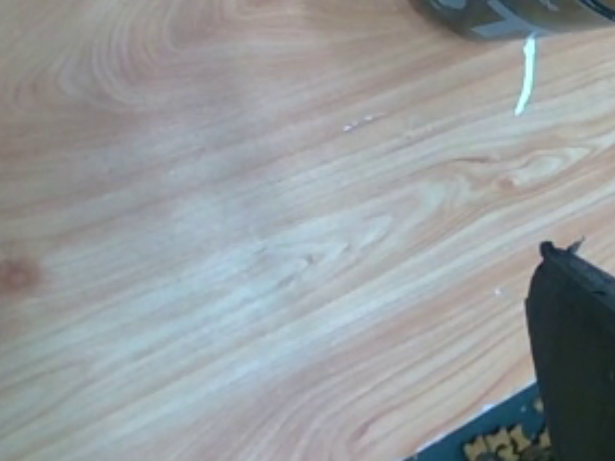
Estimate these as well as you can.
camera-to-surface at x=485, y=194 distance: 362 mm
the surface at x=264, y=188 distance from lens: 324 mm
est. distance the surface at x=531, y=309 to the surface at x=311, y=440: 193 mm
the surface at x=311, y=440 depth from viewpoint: 331 mm
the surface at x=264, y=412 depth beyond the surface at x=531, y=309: 173 mm
